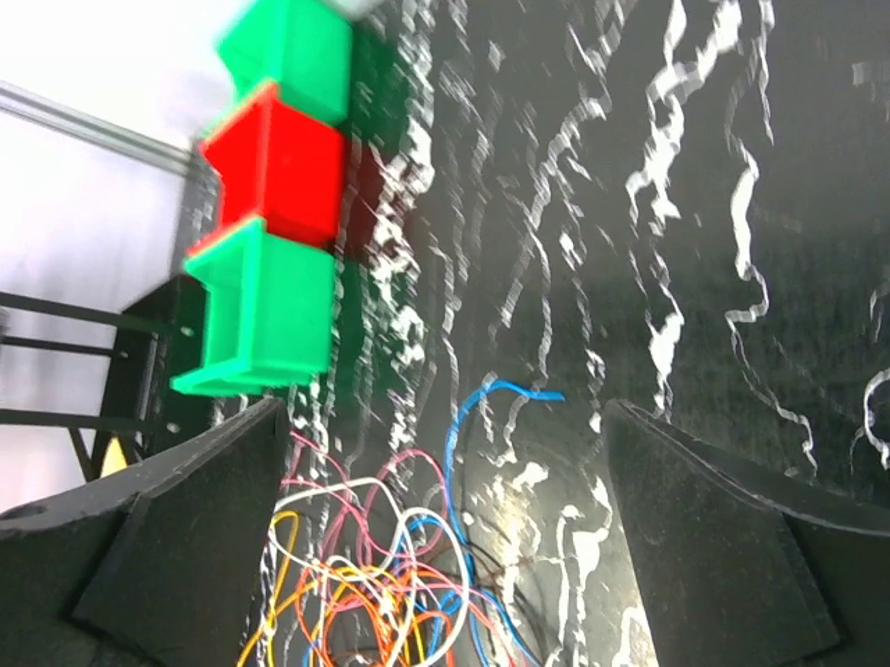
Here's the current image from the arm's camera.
If the gripper's fingertips can travel only 50 centimeters, is the red plastic bin at 276,159 within reach? Return JSON. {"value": true}
To sit in the horizontal centre of the image, should the green bin at 270,284 move right or left? Return JSON. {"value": "right"}
quick one: in the image, would the green bin at 270,284 go down or up to get to the red plastic bin at 276,159? Return JSON. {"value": "up"}
